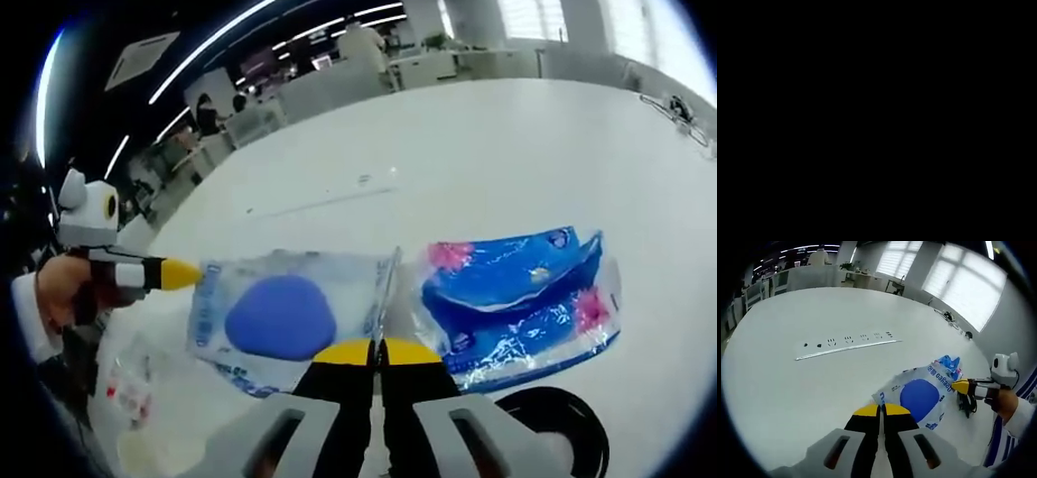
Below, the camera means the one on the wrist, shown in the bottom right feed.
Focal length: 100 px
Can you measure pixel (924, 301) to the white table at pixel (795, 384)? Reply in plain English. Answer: My estimate is 68.1 in.
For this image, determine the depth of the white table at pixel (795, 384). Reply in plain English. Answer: That's 5.0 in.
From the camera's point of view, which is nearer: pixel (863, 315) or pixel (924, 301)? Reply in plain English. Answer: Pixel (863, 315) is in front.
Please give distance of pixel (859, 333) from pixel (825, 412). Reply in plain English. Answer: Around 8.3 in, point to point.
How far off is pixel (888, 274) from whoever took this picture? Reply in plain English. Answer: It's about 107.9 in away.
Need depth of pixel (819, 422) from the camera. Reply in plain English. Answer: About 4.3 in.
